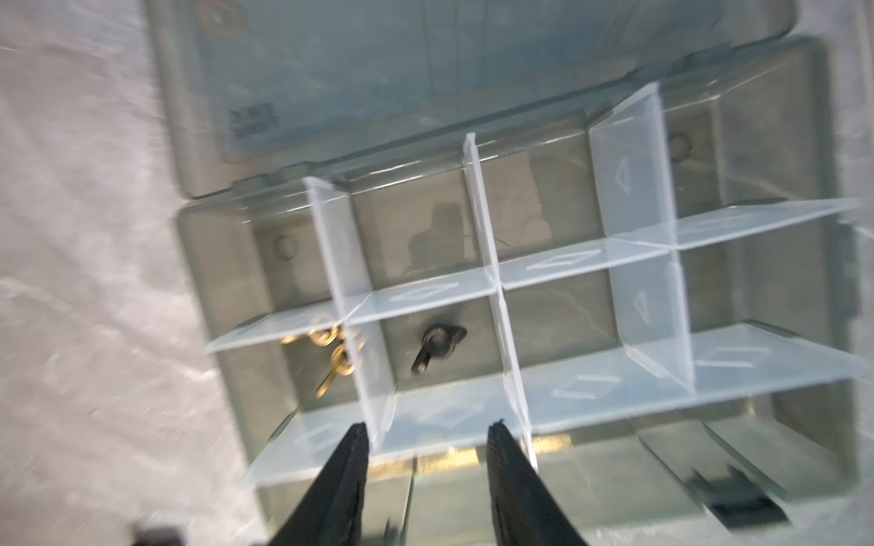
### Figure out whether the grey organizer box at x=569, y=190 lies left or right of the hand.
Right

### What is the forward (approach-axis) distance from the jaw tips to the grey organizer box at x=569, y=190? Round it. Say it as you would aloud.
Twelve centimetres

